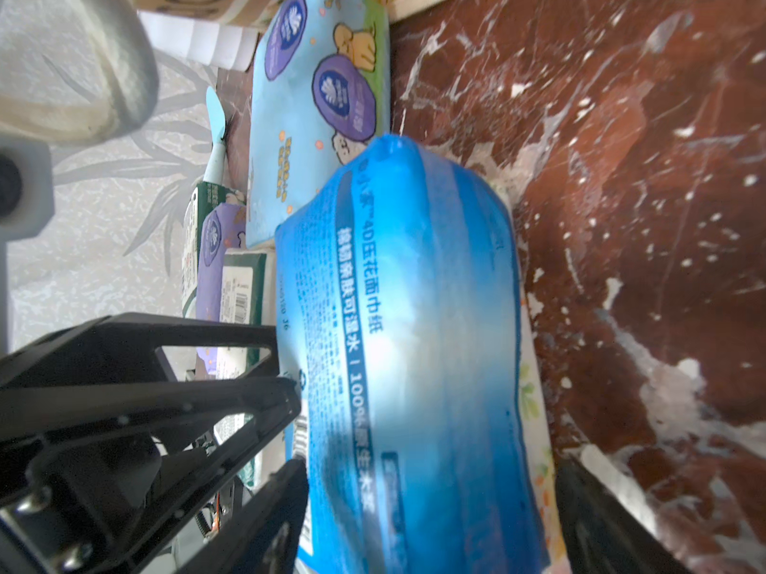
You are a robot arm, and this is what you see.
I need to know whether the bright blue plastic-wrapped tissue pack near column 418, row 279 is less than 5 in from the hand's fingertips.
Yes.

